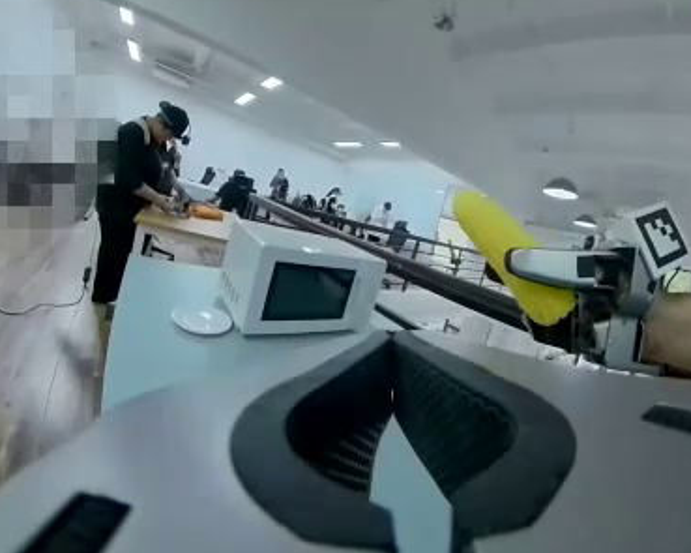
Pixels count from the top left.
Is the camera more than 150 cm away from the surface at (x=446, y=113)? Yes or no?
=> yes
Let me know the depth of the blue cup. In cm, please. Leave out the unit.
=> no blue cup in view
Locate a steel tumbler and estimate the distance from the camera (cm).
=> not found
I need to know: is the surface at (x=285, y=327) nearer the camera than the surface at (x=435, y=229) is? Yes or no?
=> yes
